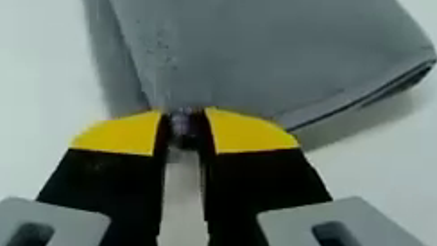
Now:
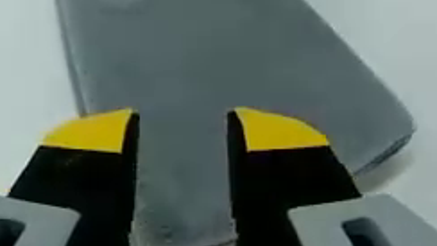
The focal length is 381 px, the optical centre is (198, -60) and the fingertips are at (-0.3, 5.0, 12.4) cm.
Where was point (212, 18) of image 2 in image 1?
out of view
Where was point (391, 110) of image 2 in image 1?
[408, 31]
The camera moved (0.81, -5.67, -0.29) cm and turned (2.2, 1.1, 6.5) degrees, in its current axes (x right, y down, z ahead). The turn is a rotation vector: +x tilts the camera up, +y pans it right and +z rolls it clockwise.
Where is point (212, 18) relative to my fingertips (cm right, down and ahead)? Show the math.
In image 1: out of view, so can't triangulate
Depth ≈ 26.5 cm
Right of the camera = (x - centre x) · depth / focal length = (212 - 198) · 26.5 / 381 = 1.0 cm
Down from the camera = (y - centre y) · depth / focal length = (18 - (-60)) · 26.5 / 381 = 5.4 cm
From the fingertips = (right, down, depth) - fingertips = (1.0, 5.4, 26.5) - (-0.3, 5.0, 12.4) = (1.3, 0.4, 14.1) cm
Is that point where the fingertips would close? no
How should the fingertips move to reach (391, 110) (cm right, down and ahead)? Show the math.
In image 1: (408, 31)
Lens distortion: too large to triangulate
Depth ≈ 19.1 cm
Right of the camera ≈ 11.6 cm
Down from the camera ≈ 10.2 cm
From the fingertips = (right, down, depth) - fingertips = (11.6, 10.2, 19.1) - (-0.3, 5.0, 12.4) = (11.9, 5.2, 6.7) cm
Is that point where the fingertips would close? no
